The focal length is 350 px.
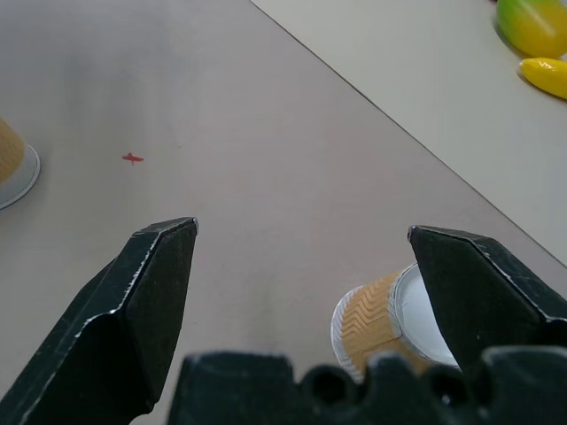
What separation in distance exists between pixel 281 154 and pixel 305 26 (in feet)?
0.635

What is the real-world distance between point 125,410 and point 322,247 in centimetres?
21.4

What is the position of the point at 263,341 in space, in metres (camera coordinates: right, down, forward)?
(-0.010, 0.085, 0.229)

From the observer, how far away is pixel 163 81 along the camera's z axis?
0.328 metres

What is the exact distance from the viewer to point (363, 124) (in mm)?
343

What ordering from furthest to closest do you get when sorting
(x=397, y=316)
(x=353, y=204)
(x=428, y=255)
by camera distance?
(x=353, y=204)
(x=397, y=316)
(x=428, y=255)

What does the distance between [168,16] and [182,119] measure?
15.2cm

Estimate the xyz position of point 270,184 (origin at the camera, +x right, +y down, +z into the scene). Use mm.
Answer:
(-7, -23, 291)

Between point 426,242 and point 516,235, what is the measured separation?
0.265 m

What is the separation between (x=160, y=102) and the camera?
31.4 cm

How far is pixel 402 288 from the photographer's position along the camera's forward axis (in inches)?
6.21

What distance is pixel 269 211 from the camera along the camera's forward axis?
0.912ft

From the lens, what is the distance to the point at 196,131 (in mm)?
305

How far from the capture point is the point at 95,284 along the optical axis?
63 millimetres

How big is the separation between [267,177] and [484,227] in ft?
0.630

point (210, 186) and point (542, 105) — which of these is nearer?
point (210, 186)

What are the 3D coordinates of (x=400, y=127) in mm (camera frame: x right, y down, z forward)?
(121, -84, 347)

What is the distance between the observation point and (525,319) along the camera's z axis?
60 millimetres

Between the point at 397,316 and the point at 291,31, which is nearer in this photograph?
the point at 397,316

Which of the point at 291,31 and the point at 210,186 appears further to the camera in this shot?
the point at 291,31

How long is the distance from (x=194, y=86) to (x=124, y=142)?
0.296 feet

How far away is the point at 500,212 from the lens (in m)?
0.310

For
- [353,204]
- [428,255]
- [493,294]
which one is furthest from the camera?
[353,204]
